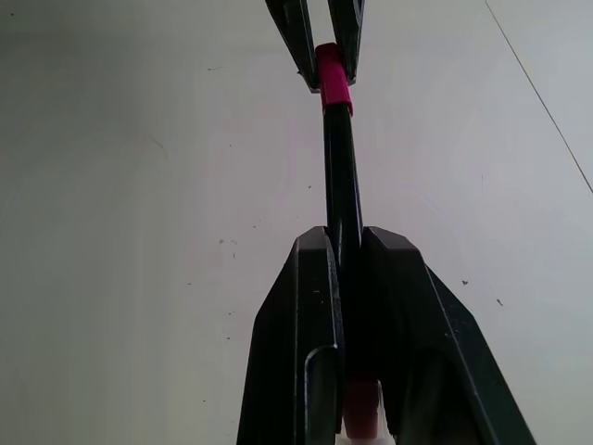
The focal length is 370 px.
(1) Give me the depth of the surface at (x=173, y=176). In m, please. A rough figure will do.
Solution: 0.19
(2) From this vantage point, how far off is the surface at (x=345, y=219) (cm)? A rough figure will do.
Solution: 9
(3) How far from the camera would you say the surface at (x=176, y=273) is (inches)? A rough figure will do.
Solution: 6
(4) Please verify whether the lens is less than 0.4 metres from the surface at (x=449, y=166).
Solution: Yes
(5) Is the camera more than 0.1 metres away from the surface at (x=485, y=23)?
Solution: Yes
